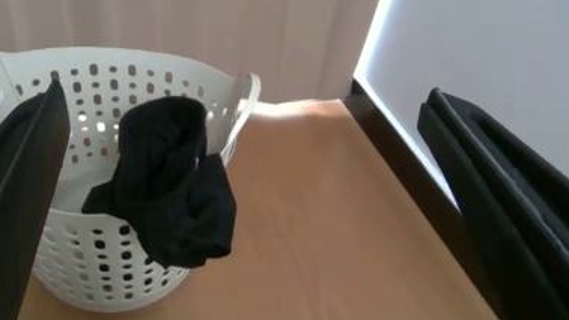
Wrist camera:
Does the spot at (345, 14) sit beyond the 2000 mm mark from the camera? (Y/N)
N.
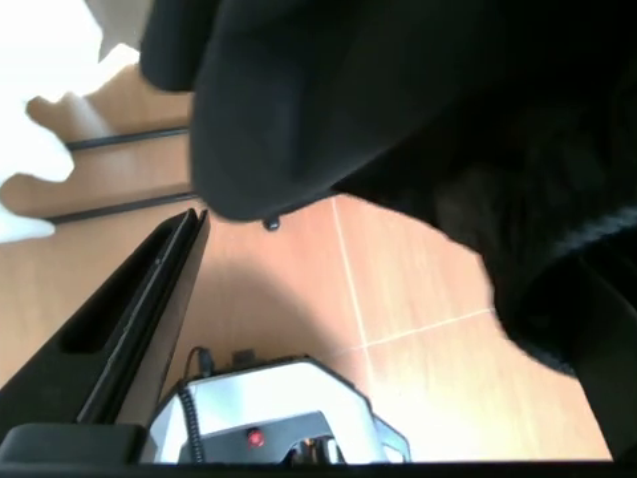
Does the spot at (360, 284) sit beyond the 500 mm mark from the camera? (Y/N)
Y.
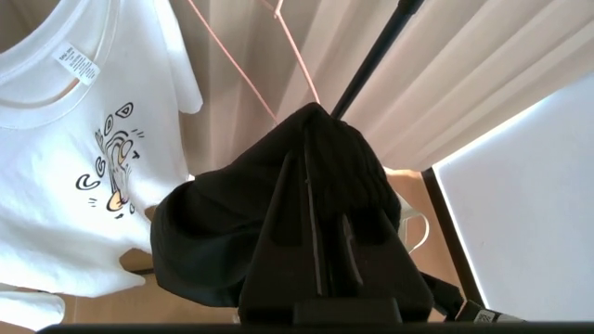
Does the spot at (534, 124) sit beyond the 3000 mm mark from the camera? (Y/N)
N.
